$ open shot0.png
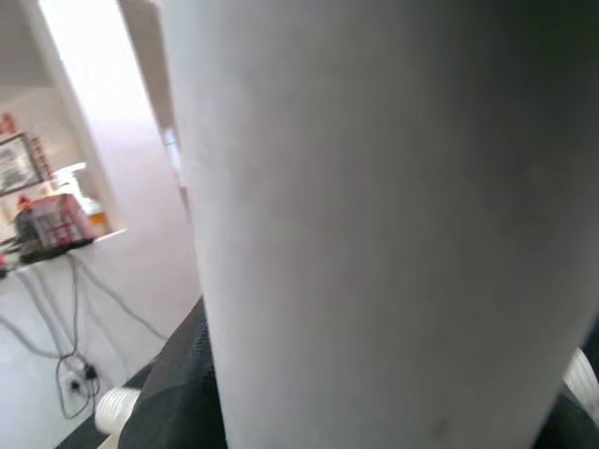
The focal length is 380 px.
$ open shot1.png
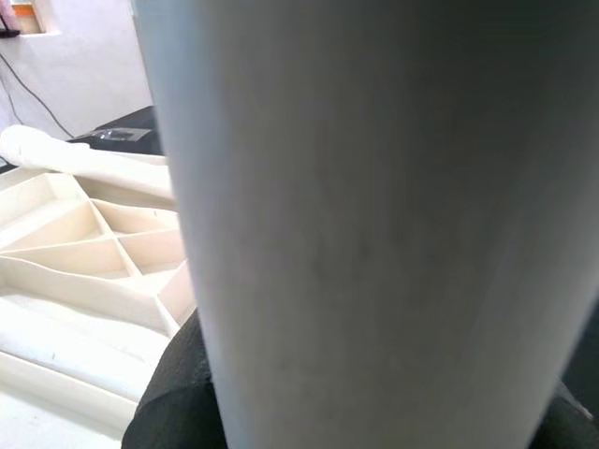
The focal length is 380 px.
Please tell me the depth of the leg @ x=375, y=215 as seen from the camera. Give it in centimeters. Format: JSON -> {"estimate_cm": 4.4}
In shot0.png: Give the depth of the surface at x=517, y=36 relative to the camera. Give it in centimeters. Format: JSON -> {"estimate_cm": 4.0}
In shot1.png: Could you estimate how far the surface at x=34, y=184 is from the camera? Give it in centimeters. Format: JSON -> {"estimate_cm": 42.1}
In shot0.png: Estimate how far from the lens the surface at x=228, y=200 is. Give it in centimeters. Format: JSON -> {"estimate_cm": 5.1}
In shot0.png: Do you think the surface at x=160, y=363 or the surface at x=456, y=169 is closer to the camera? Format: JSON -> {"estimate": "surface at x=456, y=169"}
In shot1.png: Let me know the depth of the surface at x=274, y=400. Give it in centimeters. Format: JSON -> {"estimate_cm": 6.1}
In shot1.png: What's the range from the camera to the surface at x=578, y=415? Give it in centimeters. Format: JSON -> {"estimate_cm": 6.0}
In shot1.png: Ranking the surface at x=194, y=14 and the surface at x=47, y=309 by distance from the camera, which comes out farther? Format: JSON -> {"estimate": "surface at x=47, y=309"}
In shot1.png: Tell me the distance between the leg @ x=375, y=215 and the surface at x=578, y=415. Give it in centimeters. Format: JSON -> {"estimate_cm": 5.0}
